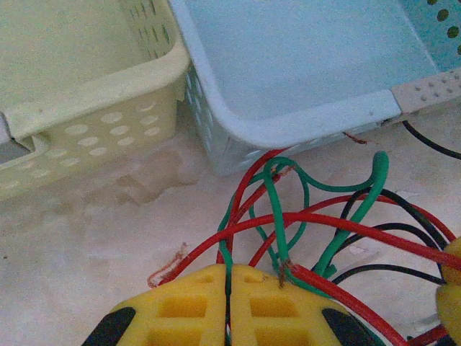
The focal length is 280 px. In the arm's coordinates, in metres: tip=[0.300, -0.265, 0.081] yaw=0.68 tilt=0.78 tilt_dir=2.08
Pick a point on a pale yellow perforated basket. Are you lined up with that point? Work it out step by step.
Pale yellow perforated basket: at (94, 70)
Going straight down, the gripper lands at: (208, 273)
Offset right in the image: about -0.075 m
Offset up in the image: about 0.121 m
Image right, in the arm's axes = (cos(yaw), sin(yaw)) = (cos(0.68), sin(0.68)) = (0.778, 0.629)
Image up, in the arm's axes = (-sin(yaw), cos(yaw)) = (-0.629, 0.778)
Move = offset right * image right + offset up * image up = -0.075 * (0.778, 0.629) + 0.121 * (-0.629, 0.778) = (-0.134, 0.047) m
Goal = tip + move = (0.300, -0.265) + (-0.134, 0.047) = (0.166, -0.218) m
Length of the move = sqrt((-0.134)^2 + 0.047^2) = 0.142 m
Lined up (within 0.02 m)? 0.142 >= 0.02, so no
